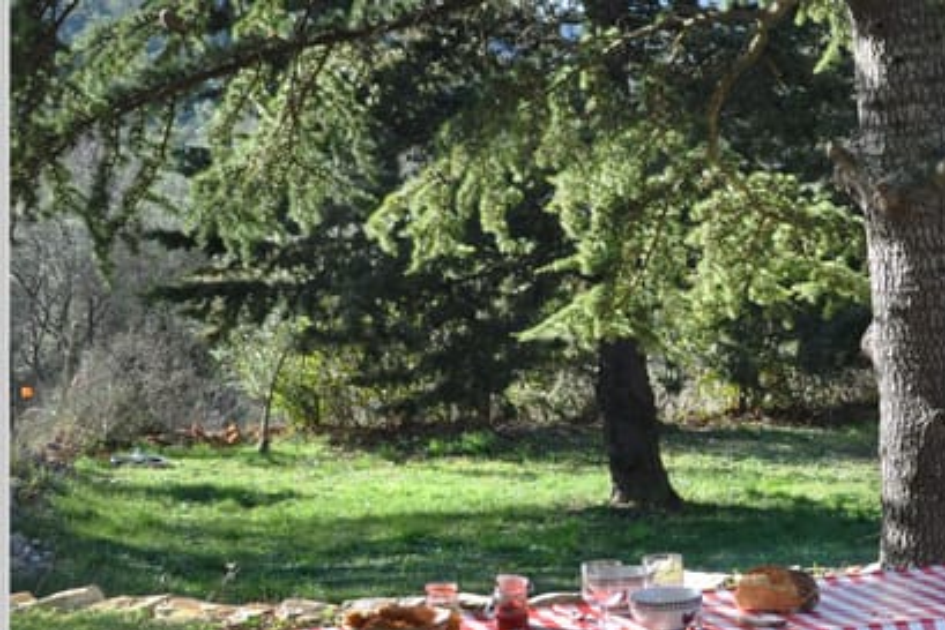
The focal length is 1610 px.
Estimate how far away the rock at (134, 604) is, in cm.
726.2
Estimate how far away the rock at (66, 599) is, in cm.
734.8
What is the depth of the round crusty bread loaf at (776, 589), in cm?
342.8
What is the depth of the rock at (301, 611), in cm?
686.3
